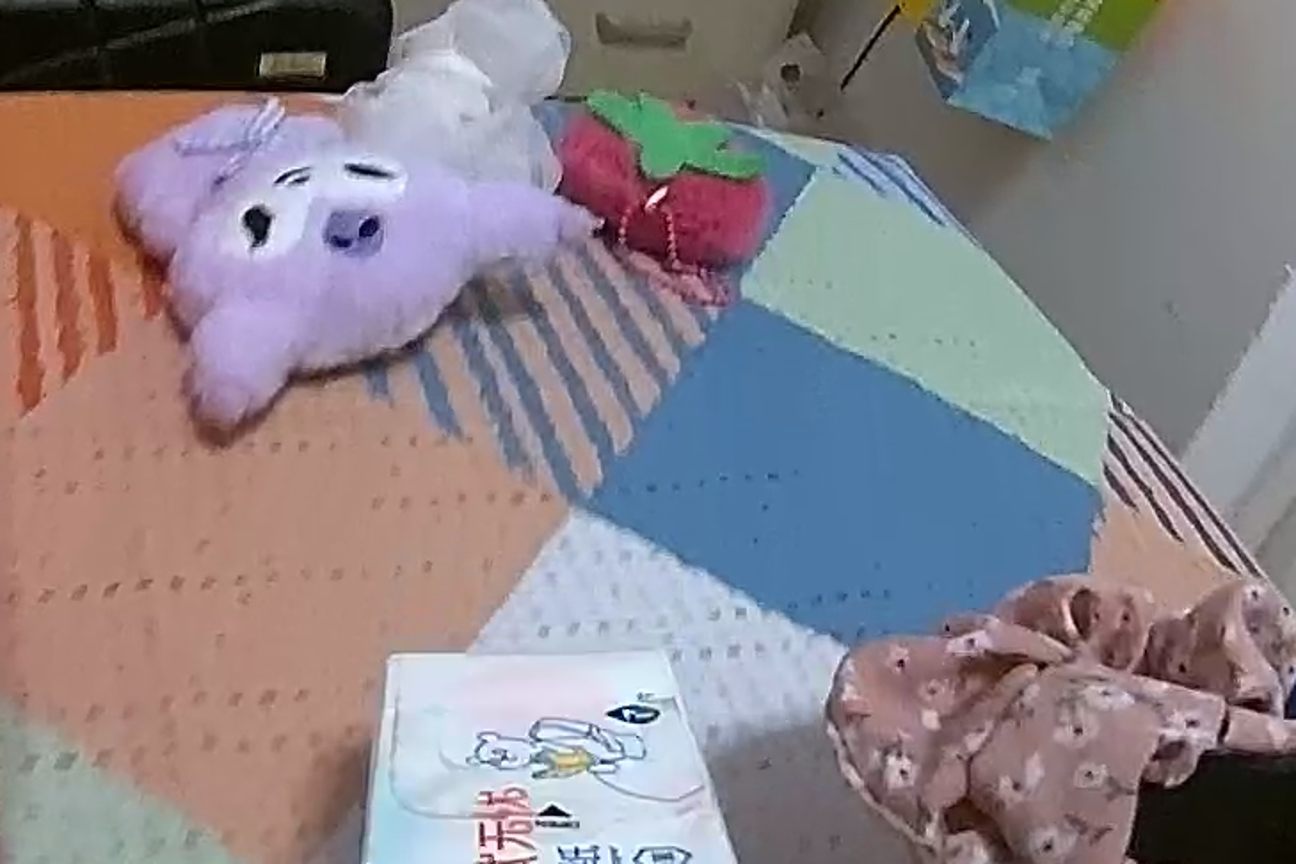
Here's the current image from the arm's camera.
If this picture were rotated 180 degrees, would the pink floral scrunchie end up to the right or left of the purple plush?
left

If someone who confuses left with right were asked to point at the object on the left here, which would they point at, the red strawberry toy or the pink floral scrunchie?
the pink floral scrunchie

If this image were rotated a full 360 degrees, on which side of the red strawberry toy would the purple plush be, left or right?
left

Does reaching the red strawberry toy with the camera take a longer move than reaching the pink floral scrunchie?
yes

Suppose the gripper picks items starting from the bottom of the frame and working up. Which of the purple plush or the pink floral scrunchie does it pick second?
the purple plush

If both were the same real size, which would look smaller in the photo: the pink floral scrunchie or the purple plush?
the purple plush

